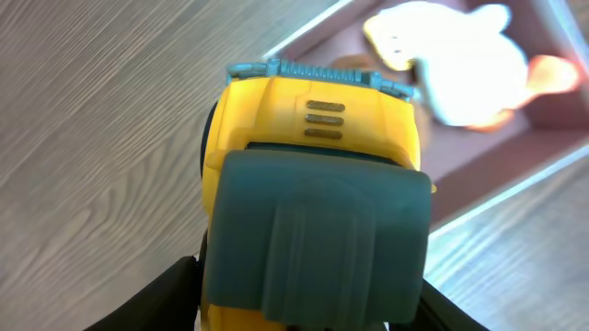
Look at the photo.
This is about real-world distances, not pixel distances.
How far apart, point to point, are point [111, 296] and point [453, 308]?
42.4 centimeters
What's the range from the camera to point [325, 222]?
6.3 centimeters
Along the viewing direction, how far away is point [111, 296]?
36.9 centimeters
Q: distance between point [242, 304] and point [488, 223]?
34.9 centimeters
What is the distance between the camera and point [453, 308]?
6.5 centimeters
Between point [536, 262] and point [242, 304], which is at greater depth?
Point [536, 262]
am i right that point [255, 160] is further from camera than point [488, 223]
No
